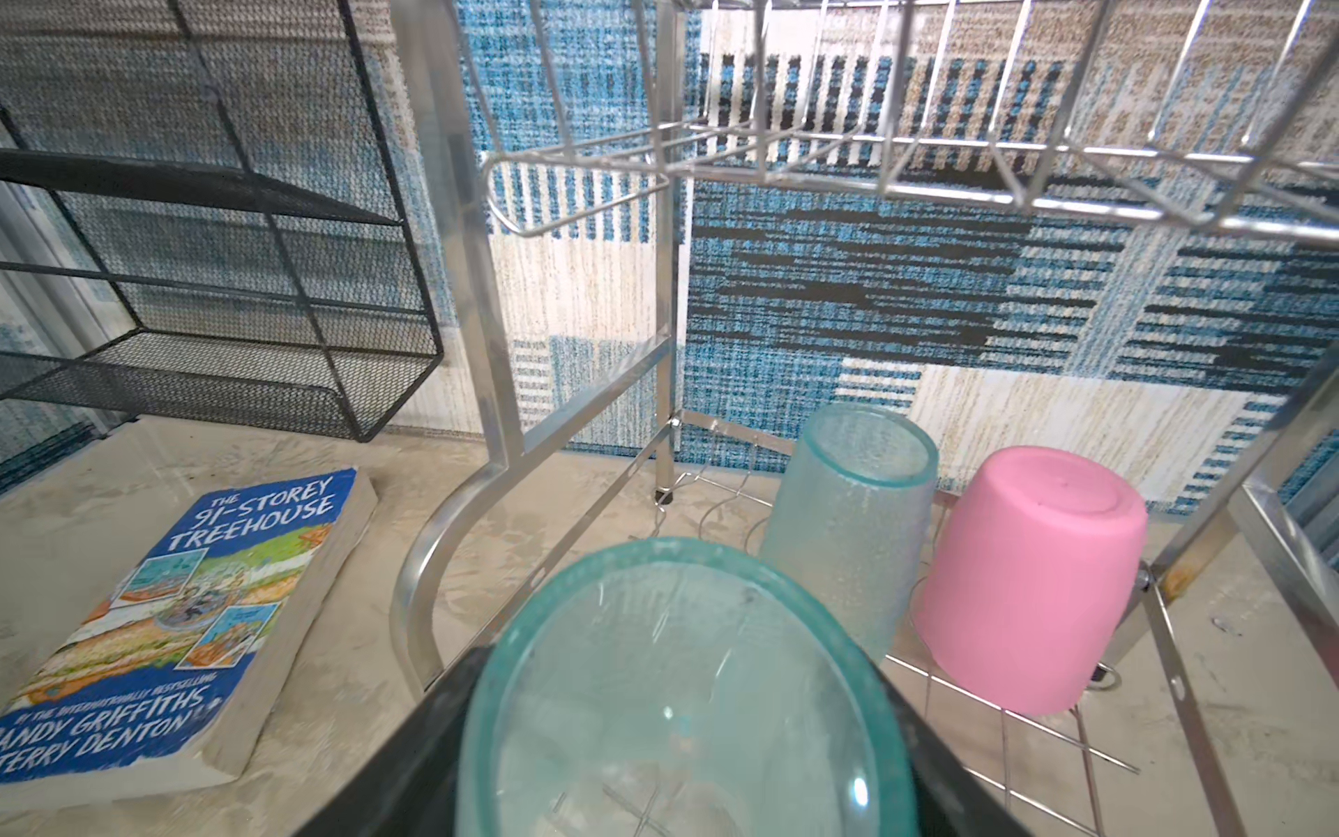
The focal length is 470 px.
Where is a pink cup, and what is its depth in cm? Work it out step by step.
Location: (1029, 582)
Opposite edges: (977, 694), (1083, 458)
Size in the image = sqrt((1083 - 977)^2 + (694 - 458)^2) = 259 px
Actual size ≈ 11.9 cm
Depth = focal length * actual size / size in the image = 470 * 11.9 / 259 = 21.6 cm
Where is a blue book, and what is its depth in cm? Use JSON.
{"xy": [141, 710], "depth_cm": 24.5}
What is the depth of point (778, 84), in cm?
32.4
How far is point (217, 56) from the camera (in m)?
0.357
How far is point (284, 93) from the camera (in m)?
0.365
